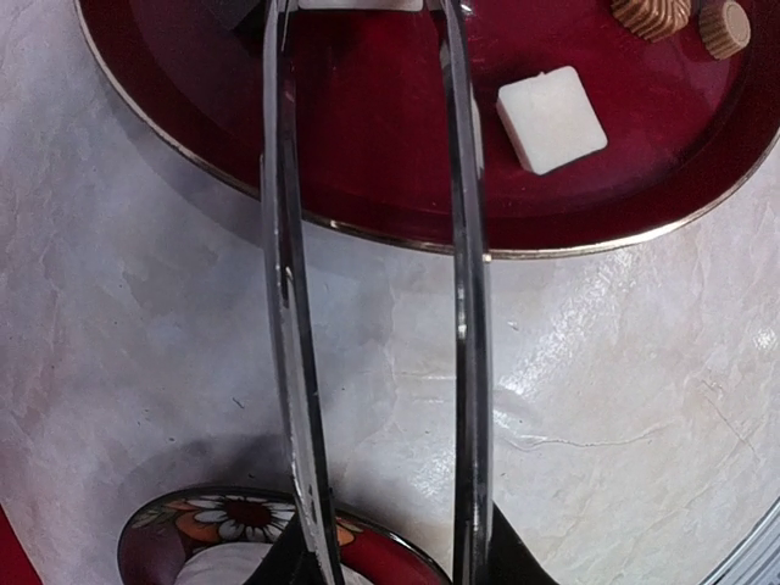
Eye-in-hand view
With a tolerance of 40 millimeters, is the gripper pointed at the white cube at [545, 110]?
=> No.
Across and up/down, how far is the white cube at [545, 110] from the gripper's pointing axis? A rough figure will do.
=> Right by 43 millimeters, then up by 85 millimeters.
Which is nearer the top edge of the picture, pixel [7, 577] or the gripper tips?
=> The gripper tips.
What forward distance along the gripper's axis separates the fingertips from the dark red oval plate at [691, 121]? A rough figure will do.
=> 80 millimeters.
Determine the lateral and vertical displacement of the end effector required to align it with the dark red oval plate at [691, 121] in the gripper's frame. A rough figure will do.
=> Right by 114 millimeters, then up by 90 millimeters.
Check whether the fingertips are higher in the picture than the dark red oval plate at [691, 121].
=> No.
